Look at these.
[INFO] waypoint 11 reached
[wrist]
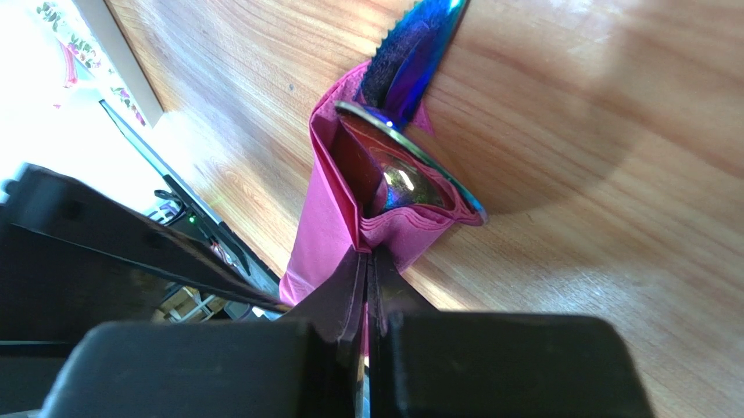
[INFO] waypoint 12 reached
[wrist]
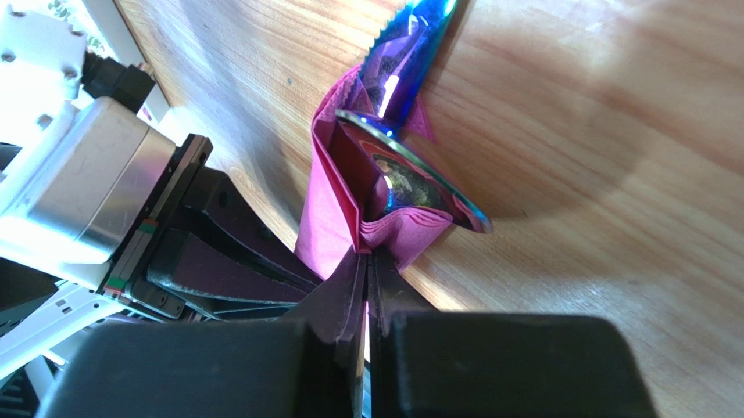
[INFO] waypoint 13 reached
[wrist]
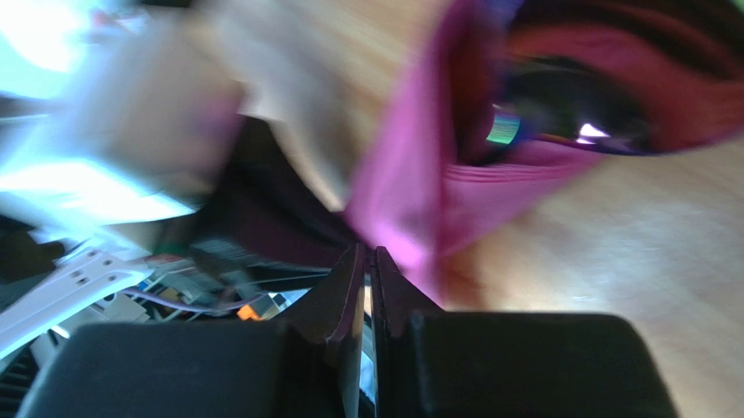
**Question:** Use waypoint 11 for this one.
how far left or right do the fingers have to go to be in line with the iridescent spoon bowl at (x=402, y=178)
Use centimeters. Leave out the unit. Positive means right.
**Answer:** 1.0

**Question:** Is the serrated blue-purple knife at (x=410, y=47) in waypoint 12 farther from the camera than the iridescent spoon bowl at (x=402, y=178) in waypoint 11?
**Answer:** no

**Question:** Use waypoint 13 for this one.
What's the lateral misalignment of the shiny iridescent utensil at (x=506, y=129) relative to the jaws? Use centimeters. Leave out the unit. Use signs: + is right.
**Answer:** 3.6

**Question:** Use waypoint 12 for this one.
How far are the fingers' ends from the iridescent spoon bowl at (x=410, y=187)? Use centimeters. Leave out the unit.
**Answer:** 5.6

